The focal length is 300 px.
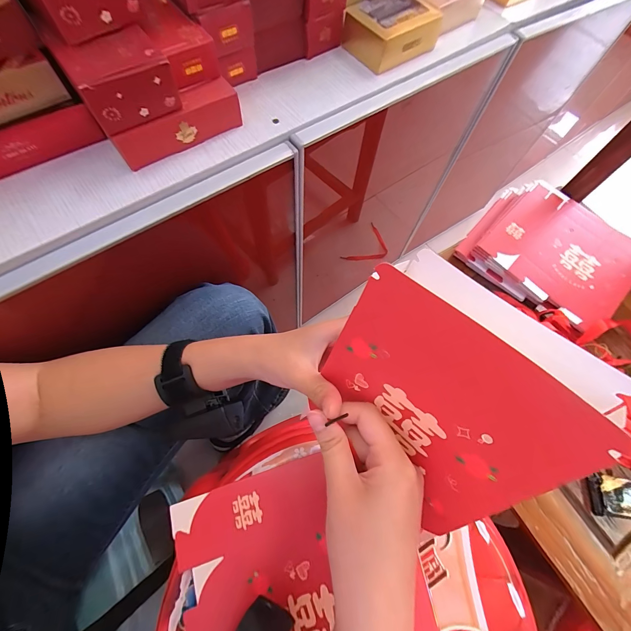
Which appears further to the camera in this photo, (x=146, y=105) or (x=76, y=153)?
(x=76, y=153)

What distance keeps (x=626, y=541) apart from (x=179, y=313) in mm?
531

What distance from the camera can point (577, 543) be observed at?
302 millimetres

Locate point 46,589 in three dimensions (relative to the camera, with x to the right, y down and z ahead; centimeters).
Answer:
(-29.6, 30.2, 33.2)

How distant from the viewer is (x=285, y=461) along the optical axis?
0.267 m

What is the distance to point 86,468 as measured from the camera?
324mm

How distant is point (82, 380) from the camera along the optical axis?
0.283 m

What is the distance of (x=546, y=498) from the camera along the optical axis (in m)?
0.317

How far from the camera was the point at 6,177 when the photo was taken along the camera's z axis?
27.6 centimetres

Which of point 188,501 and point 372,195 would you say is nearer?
point 188,501

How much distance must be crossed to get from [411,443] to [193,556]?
189mm

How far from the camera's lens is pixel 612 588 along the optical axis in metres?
0.292

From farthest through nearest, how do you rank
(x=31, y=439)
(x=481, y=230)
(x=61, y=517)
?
(x=481, y=230) → (x=61, y=517) → (x=31, y=439)

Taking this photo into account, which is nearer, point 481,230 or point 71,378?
point 71,378

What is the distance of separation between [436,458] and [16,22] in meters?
0.426

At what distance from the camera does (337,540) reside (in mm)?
158

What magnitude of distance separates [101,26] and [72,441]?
0.381 metres

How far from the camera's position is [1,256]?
24.7 cm

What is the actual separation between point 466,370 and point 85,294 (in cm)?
37.4

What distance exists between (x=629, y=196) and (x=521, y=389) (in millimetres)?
1379

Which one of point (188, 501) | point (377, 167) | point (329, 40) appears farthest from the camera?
point (377, 167)

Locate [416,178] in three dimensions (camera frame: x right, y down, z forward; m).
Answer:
(0.376, -0.512, 1.131)

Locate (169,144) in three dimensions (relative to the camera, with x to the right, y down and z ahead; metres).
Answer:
(-0.140, -0.163, 0.288)
